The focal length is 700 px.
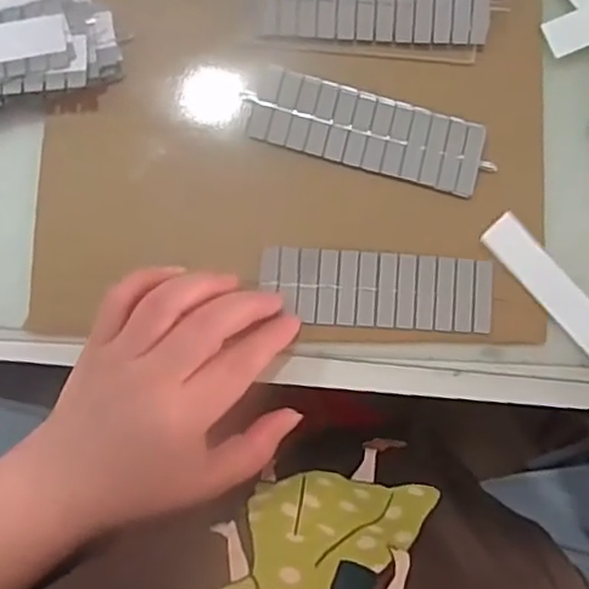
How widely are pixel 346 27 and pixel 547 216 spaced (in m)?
0.155

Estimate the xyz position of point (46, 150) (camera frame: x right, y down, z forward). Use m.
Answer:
(-0.130, -0.077, 0.371)

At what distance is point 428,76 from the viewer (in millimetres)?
376

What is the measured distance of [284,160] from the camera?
37.3cm

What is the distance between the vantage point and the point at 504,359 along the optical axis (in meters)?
0.390

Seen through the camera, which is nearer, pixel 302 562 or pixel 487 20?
pixel 302 562

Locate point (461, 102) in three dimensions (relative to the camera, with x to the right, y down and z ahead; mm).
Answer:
(94, -107, 376)

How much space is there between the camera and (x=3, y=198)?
37.1 cm

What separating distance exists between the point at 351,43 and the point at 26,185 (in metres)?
0.190

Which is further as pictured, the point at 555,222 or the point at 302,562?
the point at 555,222

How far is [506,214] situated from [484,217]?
13 millimetres

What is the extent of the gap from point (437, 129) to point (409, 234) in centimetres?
6.0

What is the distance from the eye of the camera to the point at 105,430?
33.6 cm

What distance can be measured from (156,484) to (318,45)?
9.36 inches

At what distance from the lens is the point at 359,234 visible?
1.234ft

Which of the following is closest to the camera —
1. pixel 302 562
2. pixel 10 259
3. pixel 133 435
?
pixel 302 562

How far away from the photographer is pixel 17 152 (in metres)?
0.372

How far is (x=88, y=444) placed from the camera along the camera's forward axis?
1.111ft

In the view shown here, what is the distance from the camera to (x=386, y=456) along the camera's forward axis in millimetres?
412

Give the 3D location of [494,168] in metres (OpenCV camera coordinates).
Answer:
(0.111, -0.070, 0.375)

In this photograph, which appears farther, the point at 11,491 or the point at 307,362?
the point at 307,362

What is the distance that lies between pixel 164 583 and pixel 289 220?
18.1 centimetres

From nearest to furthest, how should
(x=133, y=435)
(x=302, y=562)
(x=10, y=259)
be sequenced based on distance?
(x=302, y=562), (x=133, y=435), (x=10, y=259)
